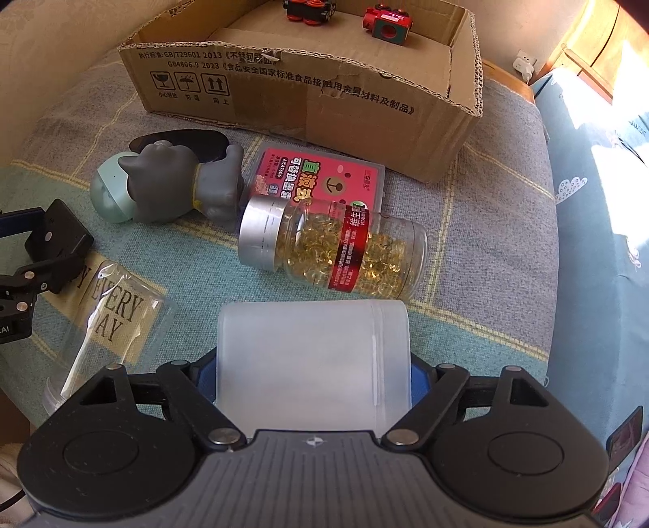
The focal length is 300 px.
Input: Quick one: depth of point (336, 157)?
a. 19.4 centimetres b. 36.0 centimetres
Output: a
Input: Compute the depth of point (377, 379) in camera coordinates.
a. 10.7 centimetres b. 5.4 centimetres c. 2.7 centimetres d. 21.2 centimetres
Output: a
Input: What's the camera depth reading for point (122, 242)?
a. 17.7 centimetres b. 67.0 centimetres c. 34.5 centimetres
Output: a
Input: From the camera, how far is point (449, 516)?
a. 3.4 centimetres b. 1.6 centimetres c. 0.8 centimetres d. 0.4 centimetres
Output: a
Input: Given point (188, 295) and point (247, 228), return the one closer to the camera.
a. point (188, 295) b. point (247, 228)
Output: b
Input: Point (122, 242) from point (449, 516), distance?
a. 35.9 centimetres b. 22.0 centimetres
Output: b
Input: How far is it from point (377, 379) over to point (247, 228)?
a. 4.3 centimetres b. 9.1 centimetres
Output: b
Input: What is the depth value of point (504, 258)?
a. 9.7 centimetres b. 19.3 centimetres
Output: b
